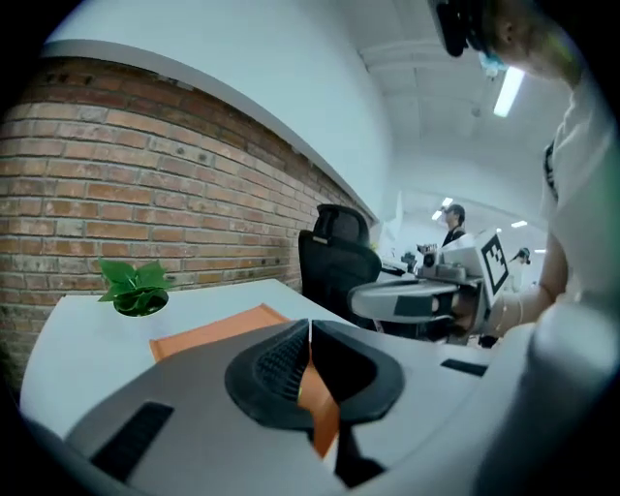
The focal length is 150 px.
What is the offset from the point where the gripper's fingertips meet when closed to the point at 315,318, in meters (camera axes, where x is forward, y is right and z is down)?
(0.352, 0.007, 0.182)

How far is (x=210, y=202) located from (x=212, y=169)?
0.135 meters

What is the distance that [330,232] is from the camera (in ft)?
2.072

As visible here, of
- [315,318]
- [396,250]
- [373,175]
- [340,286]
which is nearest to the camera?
[315,318]

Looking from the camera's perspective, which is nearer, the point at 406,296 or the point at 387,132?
the point at 406,296

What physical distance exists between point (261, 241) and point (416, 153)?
2981mm

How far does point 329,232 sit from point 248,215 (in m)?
0.391

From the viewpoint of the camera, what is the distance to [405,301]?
0.110m

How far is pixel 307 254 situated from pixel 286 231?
0.210m

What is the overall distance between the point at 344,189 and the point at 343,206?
74.0 cm

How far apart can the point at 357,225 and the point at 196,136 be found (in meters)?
0.729

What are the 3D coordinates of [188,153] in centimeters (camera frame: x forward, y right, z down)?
(37.8, -43.9, -33.9)

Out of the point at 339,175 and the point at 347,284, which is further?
the point at 339,175

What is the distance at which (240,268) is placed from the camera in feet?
2.279

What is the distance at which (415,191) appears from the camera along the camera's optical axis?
2.070 metres

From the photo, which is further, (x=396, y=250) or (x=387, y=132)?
(x=396, y=250)

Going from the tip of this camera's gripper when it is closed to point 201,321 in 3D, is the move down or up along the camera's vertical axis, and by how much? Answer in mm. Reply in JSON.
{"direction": "down", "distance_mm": 135}

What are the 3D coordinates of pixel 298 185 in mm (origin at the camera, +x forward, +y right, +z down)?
(865, -75, -389)

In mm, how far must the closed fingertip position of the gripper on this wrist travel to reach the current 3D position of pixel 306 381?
236

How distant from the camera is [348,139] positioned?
93.7 cm

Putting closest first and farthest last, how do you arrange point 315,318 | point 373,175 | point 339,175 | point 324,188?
1. point 315,318
2. point 339,175
3. point 324,188
4. point 373,175

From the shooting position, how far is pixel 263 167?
640 millimetres

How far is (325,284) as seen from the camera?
73.8 centimetres

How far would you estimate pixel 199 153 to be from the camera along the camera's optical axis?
0.407m

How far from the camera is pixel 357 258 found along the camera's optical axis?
0.557 meters

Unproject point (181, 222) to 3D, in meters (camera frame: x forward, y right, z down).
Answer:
(0.433, -0.476, -0.095)

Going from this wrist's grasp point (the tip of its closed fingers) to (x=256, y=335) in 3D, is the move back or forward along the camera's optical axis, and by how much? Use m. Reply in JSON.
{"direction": "back", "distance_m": 0.034}
